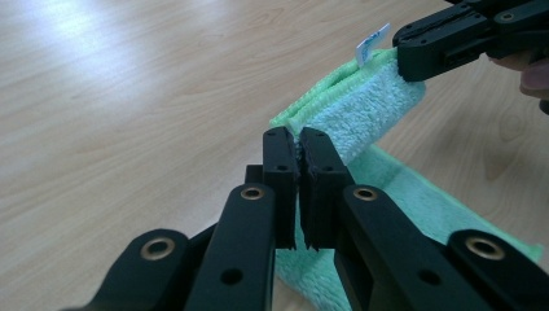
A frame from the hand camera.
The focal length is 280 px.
**Is point (122, 145) nearer the camera than point (387, 75) is?**
No

**Estimate how far from the lens point (236, 23) is.**
31.5 centimetres

**Judging by depth only, is point (368, 136) nearer to the viewer than point (244, 95)?**
Yes

**Could you check which is nearer to the camera, point (294, 280) or point (471, 202)?**
Point (294, 280)

